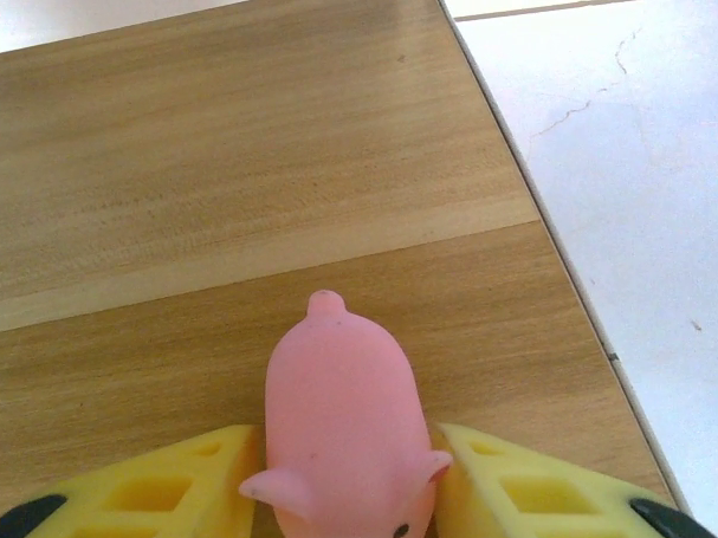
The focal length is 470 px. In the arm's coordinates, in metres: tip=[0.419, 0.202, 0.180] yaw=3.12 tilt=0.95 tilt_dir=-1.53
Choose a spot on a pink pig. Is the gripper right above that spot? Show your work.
Pink pig: at (354, 471)
Spot straight below the gripper: (346, 447)
Gap right in the picture ≈ 0.003 m
Gap up in the picture ≈ -0.007 m
Picture right, in the arm's axes = (cos(yaw), sin(yaw)) = (cos(3.12), sin(3.12)) = (-1.000, 0.022)
Picture up, in the arm's axes = (-sin(yaw), cos(yaw)) = (-0.022, -1.000)
Move = gap right · picture right + gap up · picture up = 0.003 · (-1.000, 0.022) + (-0.007) · (-0.022, -1.000) = (-0.003, 0.007) m
Goal = tip + move = (0.419, 0.202) + (-0.003, 0.007) = (0.416, 0.209) m
Distance to move = √((-0.003)² + 0.007²) = 0.008 m
Lined up (within 0.02 m)? 0.008 < 0.02, so yes
